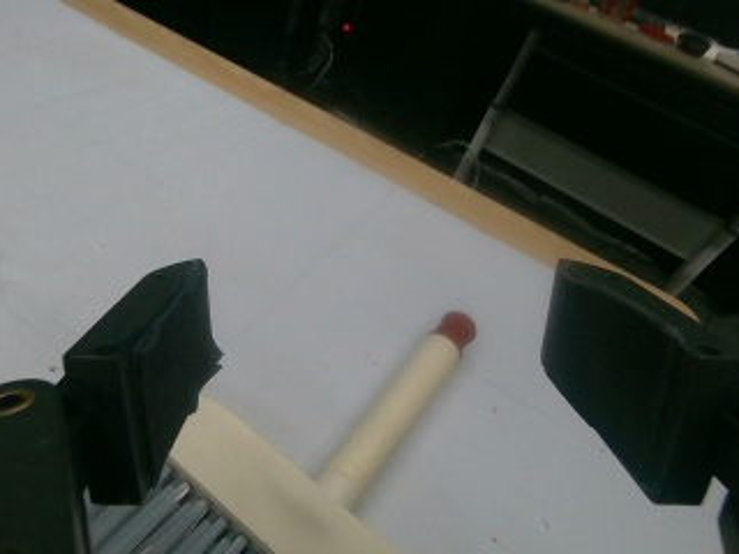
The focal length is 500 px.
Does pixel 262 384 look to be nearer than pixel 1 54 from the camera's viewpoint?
Yes

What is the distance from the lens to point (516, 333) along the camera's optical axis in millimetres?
335

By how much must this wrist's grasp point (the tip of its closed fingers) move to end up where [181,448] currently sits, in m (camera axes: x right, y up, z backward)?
(-0.074, -0.059, -0.075)

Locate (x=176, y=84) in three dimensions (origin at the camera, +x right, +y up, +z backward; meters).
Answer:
(-0.171, 0.171, -0.434)

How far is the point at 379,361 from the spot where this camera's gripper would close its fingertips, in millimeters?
171

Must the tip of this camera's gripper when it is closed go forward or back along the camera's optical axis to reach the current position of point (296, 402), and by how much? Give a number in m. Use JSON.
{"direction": "forward", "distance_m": 0.130}

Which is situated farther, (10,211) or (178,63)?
(178,63)

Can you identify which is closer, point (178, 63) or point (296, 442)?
point (296, 442)

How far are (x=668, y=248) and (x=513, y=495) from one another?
5.059 feet

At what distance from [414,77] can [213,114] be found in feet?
4.792

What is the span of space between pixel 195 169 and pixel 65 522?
1.107ft

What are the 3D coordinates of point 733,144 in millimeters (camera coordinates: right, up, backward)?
(928, 340, -1335)

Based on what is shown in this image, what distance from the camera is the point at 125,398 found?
6.4 centimetres

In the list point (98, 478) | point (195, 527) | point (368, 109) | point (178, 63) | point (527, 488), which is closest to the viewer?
point (98, 478)

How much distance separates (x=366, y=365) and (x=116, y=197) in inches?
7.41

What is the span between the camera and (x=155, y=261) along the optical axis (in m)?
0.278

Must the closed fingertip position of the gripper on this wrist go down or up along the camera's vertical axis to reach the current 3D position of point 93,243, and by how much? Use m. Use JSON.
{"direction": "up", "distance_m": 0.025}

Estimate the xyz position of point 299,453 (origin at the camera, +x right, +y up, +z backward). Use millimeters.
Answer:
(-32, -80, -224)

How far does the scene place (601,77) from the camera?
1.405 m

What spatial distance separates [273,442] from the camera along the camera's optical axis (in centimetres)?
22.4

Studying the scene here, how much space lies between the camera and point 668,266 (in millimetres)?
1586

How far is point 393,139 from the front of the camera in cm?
187.8

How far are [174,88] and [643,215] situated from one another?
1.484 metres

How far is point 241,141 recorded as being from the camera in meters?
0.398

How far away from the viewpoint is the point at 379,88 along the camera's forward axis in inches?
72.63

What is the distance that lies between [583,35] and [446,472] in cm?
100.1

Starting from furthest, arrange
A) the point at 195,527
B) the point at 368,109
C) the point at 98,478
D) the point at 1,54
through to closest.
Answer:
1. the point at 368,109
2. the point at 1,54
3. the point at 195,527
4. the point at 98,478
